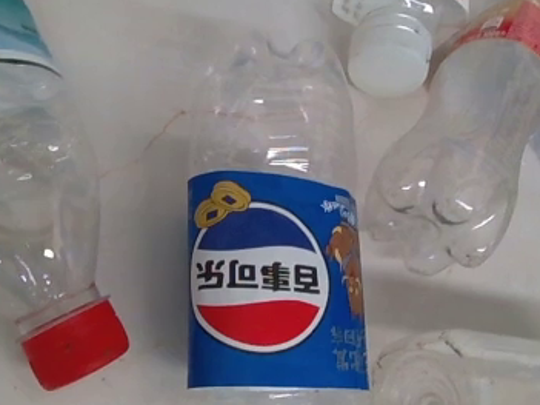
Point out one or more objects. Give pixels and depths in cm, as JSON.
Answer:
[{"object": "blue-labelled Pepsi bottle", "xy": [274, 333], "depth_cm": 20.1}]

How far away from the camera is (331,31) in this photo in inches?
13.15

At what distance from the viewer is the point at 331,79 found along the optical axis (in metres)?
0.262

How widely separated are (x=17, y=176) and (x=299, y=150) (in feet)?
0.342

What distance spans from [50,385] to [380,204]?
0.154 meters

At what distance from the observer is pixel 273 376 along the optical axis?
0.646 feet

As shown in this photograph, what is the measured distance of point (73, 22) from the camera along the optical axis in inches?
10.36

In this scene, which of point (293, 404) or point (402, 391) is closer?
point (293, 404)

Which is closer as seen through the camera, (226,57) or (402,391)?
(402,391)

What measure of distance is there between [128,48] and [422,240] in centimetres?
15.5

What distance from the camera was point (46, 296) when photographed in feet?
0.614

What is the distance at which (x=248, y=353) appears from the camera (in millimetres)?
196

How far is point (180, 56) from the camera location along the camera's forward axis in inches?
11.14

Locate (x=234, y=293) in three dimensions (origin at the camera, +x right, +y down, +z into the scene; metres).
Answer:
(-0.012, 0.031, 0.202)

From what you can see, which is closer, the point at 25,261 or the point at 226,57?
the point at 25,261

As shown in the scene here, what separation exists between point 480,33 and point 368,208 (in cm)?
11.6

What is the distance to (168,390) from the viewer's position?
8.84 inches

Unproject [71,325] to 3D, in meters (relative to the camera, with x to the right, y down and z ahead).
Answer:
(-0.061, 0.038, 0.183)
